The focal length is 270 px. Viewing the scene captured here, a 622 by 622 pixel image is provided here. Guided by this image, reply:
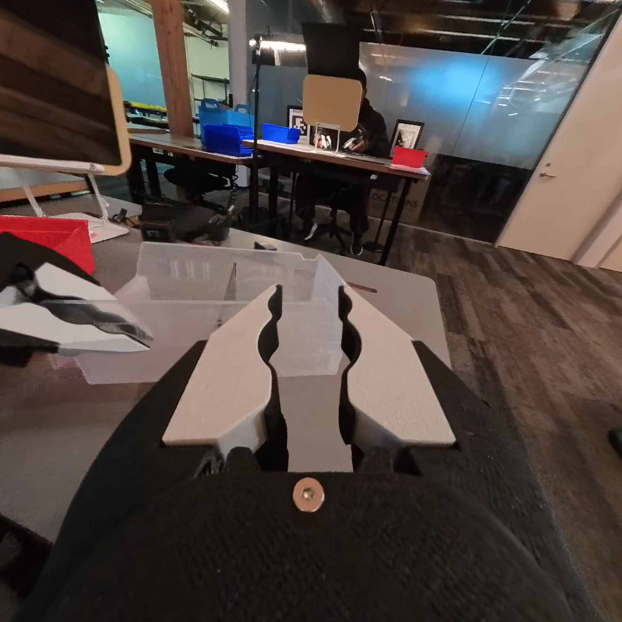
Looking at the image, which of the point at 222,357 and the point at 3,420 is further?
the point at 3,420

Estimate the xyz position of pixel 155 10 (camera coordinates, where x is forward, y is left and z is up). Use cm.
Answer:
(223.9, 131.2, 254.3)

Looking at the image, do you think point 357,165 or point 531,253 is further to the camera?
point 531,253

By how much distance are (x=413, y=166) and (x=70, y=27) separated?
173.6 centimetres

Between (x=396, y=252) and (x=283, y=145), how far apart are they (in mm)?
1644

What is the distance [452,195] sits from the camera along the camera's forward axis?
11.416 ft

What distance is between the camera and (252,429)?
0.069 metres

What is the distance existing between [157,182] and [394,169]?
217.7 centimetres

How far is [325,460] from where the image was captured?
1.015 ft

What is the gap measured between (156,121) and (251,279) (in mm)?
5186

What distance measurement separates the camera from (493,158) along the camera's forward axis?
3.158m

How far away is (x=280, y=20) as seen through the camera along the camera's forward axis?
312.9 centimetres

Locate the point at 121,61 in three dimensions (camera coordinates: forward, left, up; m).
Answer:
(3.954, 2.832, 3.723)

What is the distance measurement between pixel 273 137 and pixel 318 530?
2.340 metres

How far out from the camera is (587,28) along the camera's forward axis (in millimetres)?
2485

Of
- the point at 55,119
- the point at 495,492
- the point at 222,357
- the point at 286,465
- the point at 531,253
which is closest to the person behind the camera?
the point at 495,492

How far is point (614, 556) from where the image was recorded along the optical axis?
2.872 feet

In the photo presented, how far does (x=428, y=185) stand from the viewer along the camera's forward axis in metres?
3.493

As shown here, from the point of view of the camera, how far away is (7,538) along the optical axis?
0.928 ft

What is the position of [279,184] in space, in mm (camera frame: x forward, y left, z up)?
(3921, 464, 1879)

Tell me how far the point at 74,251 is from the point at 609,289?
4371mm

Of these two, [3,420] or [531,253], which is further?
[531,253]

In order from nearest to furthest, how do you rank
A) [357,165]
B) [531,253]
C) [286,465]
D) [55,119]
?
[286,465], [55,119], [357,165], [531,253]
